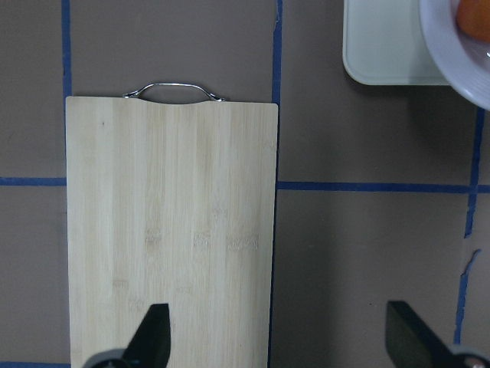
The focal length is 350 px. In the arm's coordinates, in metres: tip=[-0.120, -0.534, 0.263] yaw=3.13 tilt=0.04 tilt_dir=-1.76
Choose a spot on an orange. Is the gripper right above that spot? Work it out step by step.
Orange: pixel (473, 11)
Spot straight below the gripper: (257, 218)
Gap right in the picture ~ 0.206 m
Gap up in the picture ~ 0.204 m
Picture right, in the arm's axes = (cos(yaw), sin(yaw)) = (cos(3.13), sin(3.13)) = (-1.000, 0.012)
Picture up, in the arm's axes = (-sin(yaw), cos(yaw)) = (-0.012, -1.000)
Move = gap right * picture right + gap up * picture up = 0.206 * (-1.000, 0.012) + 0.204 * (-0.012, -1.000) = (-0.208, -0.202) m
Target = tip + move = (-0.120, -0.534) + (-0.208, -0.202) = (-0.328, -0.736) m
Distance to move = sqrt((-0.208)**2 + (-0.202)**2) = 0.290 m
Lined up (within 0.02 m)? 0.290 >= 0.02, so no
